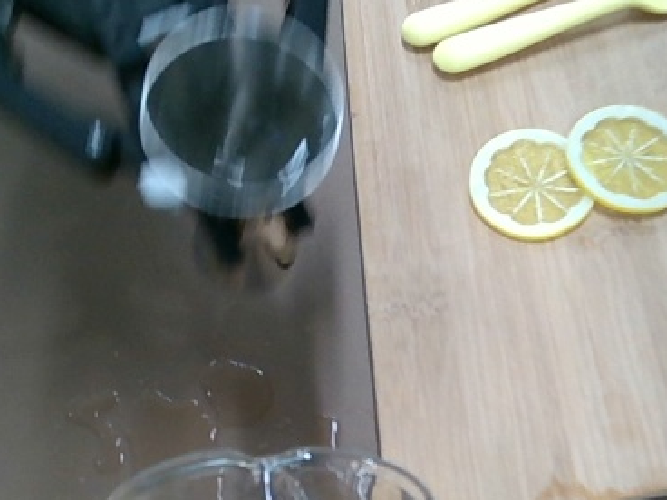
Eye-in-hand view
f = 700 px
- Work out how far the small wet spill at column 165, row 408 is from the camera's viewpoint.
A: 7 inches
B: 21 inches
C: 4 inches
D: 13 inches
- D
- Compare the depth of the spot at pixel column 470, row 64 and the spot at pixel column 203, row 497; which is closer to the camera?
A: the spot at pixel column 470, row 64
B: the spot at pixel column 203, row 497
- B
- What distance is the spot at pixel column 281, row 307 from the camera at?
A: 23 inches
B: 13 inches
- B
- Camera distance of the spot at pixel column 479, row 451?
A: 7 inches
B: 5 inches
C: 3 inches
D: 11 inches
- D
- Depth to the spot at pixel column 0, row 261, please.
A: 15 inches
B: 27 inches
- A
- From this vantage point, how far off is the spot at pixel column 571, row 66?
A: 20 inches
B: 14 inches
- B
